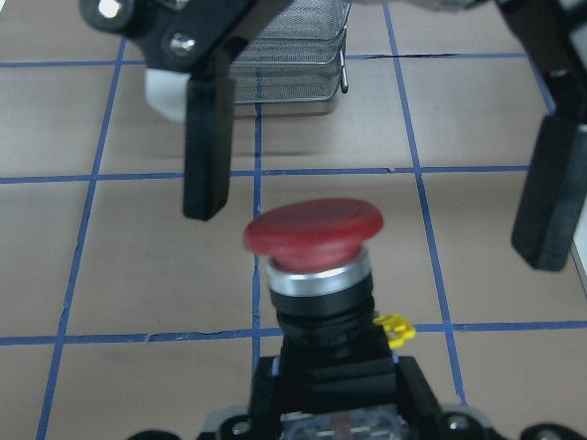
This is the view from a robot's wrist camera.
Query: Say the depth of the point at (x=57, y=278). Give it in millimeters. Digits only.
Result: 599
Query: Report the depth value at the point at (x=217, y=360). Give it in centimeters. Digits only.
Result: 55.2
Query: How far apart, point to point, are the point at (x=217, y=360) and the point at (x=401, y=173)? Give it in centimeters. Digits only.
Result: 36.8
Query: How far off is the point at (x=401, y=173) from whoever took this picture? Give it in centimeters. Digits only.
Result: 68.0
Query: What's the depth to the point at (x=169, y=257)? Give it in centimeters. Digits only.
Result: 61.3
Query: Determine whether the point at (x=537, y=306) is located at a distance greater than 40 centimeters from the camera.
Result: yes
